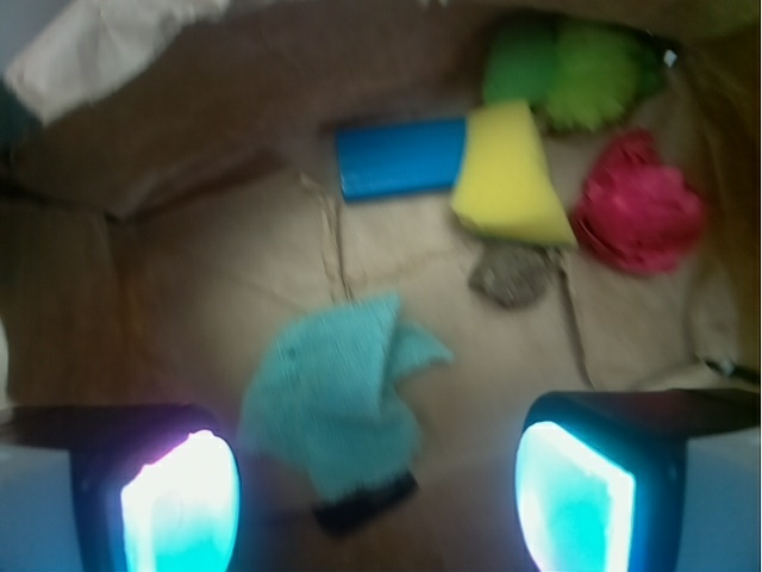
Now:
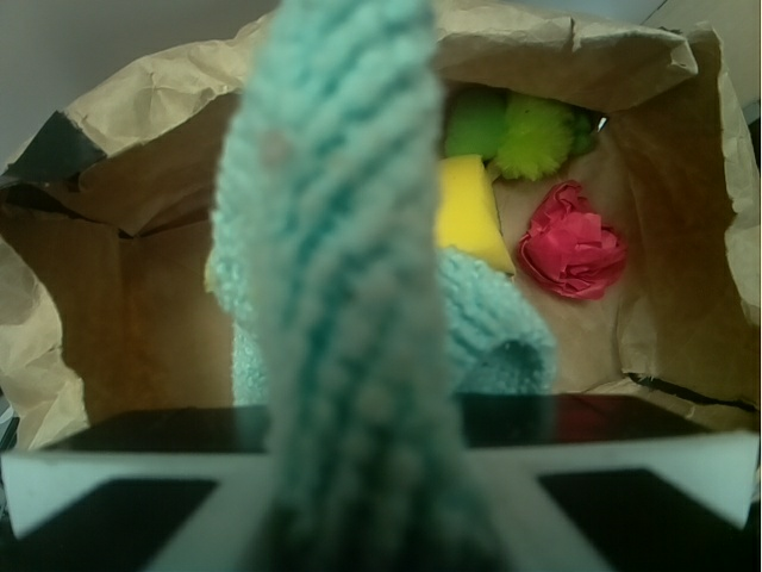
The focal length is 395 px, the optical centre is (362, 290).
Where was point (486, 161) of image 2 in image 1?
[534, 107]
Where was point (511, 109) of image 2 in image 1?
[564, 40]
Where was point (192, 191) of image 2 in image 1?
[188, 163]
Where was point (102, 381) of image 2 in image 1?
[100, 388]
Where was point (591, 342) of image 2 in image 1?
[658, 322]
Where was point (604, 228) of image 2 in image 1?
[684, 185]
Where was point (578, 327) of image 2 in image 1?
[643, 304]
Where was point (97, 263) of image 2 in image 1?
[82, 256]
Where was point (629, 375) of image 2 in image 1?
[702, 359]
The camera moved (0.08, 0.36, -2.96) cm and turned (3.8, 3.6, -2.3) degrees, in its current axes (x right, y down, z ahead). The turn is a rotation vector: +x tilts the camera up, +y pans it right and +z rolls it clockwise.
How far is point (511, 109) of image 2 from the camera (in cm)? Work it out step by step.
Same point in image 1: (564, 40)
Lens distortion: too large to triangulate
Estimated depth ≈ 18.1 cm
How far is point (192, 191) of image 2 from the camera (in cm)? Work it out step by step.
Same point in image 1: (188, 163)
Lens distortion: small
Corrected for the turn = (188, 163) rotated by (-3.8, -3.6, 2.3) degrees = (166, 181)
Parallax in x = 166 - 192 = -26 px
Pixels from centre = 166 - 362 = -196 px
Depth = (focal length · move right - pixels from centre · move ahead) / parallax = (395 · 0.08 - (-196) · (-2.96)) / (-26) = (31.6 - 580.16) / (-26) = -548.56 / (-26) = 21.1 cm
